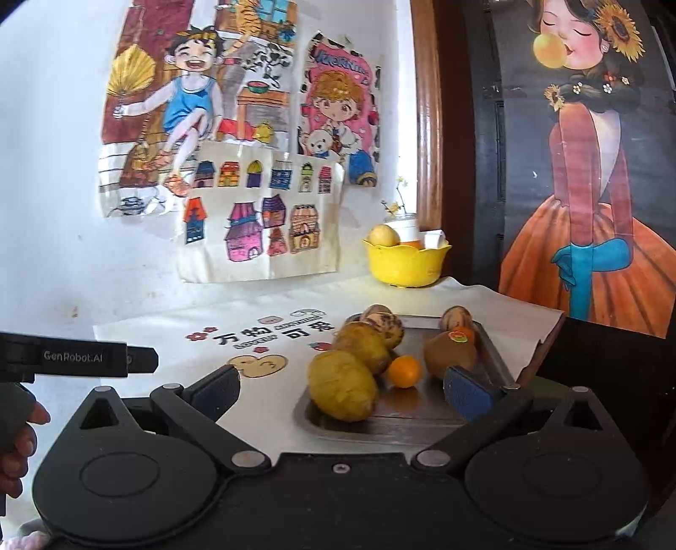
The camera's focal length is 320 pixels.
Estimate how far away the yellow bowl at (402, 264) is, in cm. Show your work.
Actual span ≈ 16.7 cm
Opposite edges: (369, 263), (442, 265)
Span in pixels = √((442 - 369)² + (265 - 263)²) = 73 px
Depth = focal length · actual span / span in pixels = 320 · 16.7 / 73 = 73.2 cm
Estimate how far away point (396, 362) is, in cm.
31.2
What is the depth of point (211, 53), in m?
0.427
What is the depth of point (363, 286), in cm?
73.1
